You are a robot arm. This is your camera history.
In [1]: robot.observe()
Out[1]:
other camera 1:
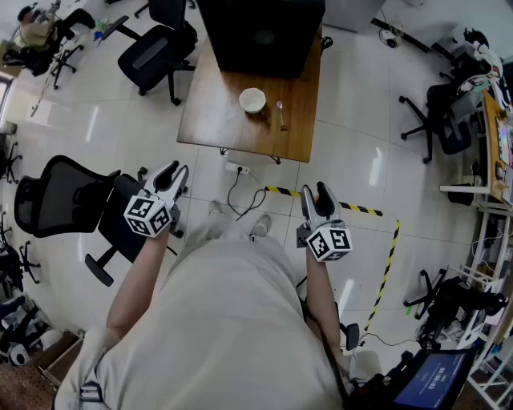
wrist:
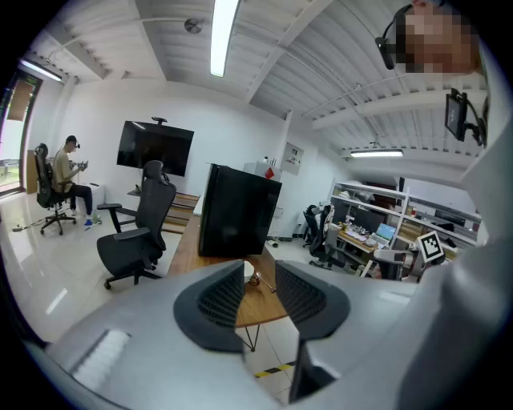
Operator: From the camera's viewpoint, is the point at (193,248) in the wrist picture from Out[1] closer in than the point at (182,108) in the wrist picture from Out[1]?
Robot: yes
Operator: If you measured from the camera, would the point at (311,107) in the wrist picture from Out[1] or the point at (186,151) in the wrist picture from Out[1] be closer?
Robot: the point at (186,151) in the wrist picture from Out[1]
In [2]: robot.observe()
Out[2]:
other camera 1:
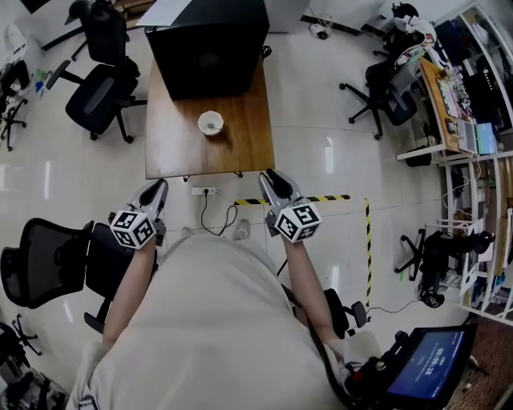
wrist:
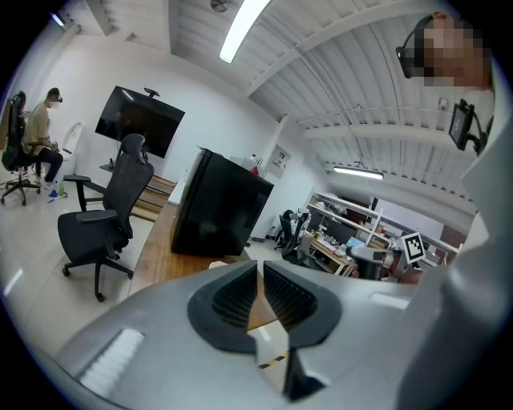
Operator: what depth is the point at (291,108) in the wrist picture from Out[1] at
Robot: about 2.06 m
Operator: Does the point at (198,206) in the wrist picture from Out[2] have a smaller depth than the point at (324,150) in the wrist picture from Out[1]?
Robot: yes
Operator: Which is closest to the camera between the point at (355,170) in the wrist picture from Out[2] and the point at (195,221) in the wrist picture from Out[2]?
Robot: the point at (195,221) in the wrist picture from Out[2]
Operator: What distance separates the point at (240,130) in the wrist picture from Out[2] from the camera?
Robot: about 2.01 m
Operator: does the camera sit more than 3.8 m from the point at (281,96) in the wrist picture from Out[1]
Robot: no
